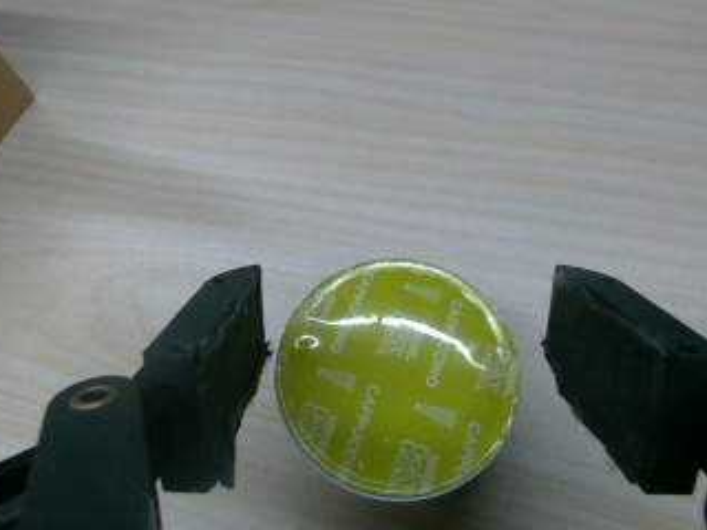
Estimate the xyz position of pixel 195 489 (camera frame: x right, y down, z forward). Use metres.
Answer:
(-0.023, 0.033, 0.072)

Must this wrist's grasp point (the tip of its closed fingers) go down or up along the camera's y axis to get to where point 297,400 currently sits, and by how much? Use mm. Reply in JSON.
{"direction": "down", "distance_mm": 22}

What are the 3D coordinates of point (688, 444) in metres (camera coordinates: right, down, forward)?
(0.048, 0.026, 0.068)

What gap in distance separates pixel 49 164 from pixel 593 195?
20.3cm

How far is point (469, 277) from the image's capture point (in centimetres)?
15.0

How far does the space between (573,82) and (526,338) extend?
0.377 ft

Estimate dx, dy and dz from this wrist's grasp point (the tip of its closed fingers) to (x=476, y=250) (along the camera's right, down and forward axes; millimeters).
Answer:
(29, -11, 43)

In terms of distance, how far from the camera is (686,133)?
0.571 ft

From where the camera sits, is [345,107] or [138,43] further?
[138,43]

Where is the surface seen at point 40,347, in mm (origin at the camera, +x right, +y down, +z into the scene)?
(-97, 26, 150)

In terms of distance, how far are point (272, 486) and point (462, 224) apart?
3.86 inches

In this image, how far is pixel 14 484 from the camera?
6.1 cm

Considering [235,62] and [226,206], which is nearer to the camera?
[226,206]

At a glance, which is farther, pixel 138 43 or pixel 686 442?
pixel 138 43

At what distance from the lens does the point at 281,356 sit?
3.72 inches

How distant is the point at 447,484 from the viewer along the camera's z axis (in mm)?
91

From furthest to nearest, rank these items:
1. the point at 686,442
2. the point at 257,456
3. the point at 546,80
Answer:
the point at 546,80 → the point at 257,456 → the point at 686,442

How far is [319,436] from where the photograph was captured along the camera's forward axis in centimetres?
9.6

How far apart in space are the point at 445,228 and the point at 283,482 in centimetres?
9.1

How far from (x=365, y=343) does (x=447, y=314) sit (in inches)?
0.76

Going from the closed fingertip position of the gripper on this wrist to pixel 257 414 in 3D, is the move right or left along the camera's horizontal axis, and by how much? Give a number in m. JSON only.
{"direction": "left", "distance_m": 0.038}

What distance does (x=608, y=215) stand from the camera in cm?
15.8

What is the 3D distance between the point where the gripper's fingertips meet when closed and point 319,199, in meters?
0.07

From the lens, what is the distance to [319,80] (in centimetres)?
20.2

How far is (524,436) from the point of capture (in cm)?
12.6

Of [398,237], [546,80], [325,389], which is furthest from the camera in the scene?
[546,80]

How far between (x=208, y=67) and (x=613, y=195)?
0.563ft
